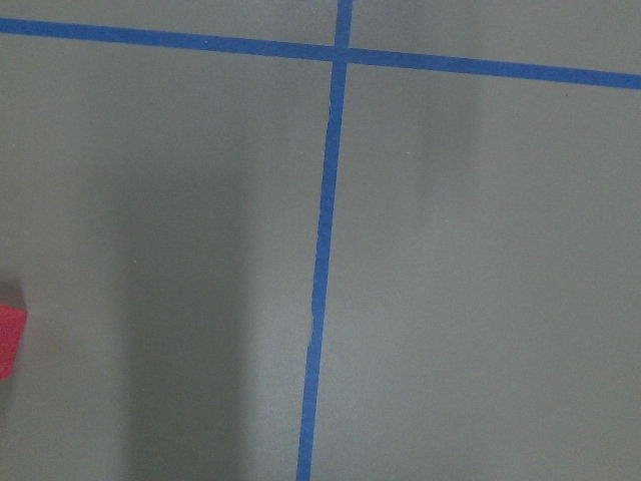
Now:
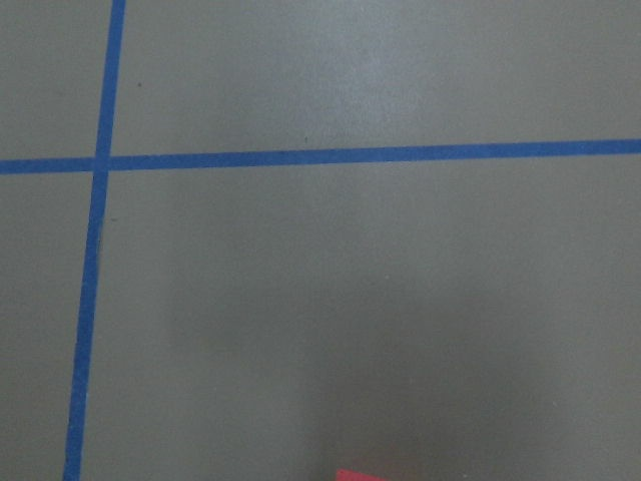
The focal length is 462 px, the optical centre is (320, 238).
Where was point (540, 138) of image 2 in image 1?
[171, 30]
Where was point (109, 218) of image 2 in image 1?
out of view
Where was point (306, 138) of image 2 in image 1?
out of view
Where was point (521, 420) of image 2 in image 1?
[115, 270]
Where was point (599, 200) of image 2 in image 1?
[213, 97]
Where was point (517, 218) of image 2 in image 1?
[137, 105]
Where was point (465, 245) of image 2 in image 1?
[88, 123]
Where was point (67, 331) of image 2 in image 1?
out of view
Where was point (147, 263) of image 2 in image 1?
out of view
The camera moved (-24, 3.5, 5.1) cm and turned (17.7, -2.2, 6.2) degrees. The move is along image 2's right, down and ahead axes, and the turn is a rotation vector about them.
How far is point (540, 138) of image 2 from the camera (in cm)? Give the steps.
Same point in image 1: (171, 30)
Lens distortion: small
With the camera's turn undone = (171, 30) rotated by (-17.7, 2.2, -6.2) degrees = (189, 201)
Parallax in x = 189 - 540 = -351 px
Pixels from centre = 189 - 320 = -131 px
Depth = (focal length * move right - pixels from centre * move ahead) / parallax = (462 * (-24) - (-131) * 5.1) / (-351) = (-11088 - (-668.1)) / (-351) = -10419.9 / (-351) = 29.7 cm
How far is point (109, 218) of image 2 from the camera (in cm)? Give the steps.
Same point in image 1: out of view, so can't triangulate
Depth ≈ 29.4 cm
